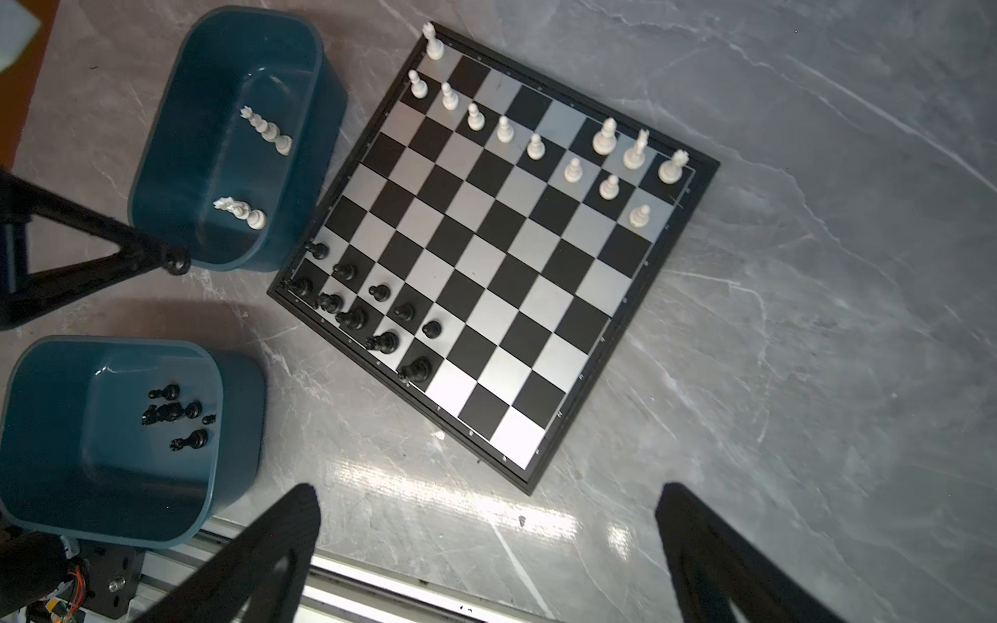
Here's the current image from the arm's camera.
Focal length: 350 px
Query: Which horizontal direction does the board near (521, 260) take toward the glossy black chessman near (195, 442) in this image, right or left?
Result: Left
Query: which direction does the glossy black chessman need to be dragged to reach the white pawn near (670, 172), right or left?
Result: Right
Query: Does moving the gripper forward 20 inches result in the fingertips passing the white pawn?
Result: Yes
